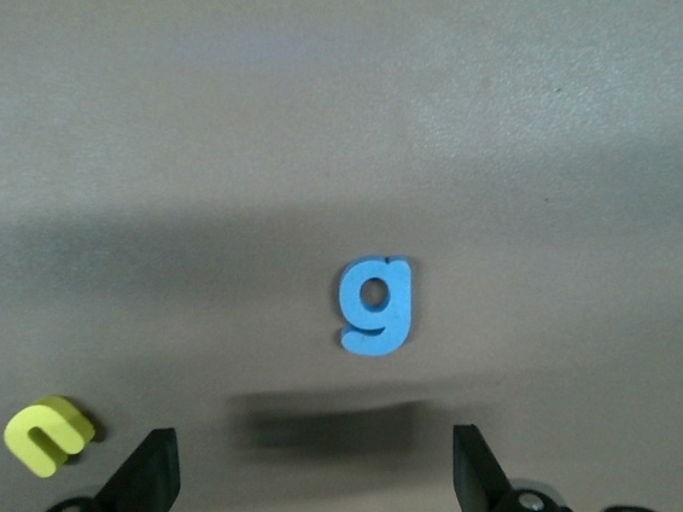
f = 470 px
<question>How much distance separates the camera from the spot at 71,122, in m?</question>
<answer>0.155 m</answer>
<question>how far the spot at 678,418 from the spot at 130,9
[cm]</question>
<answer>23.5 cm</answer>
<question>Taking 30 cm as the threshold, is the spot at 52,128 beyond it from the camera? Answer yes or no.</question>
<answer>no</answer>
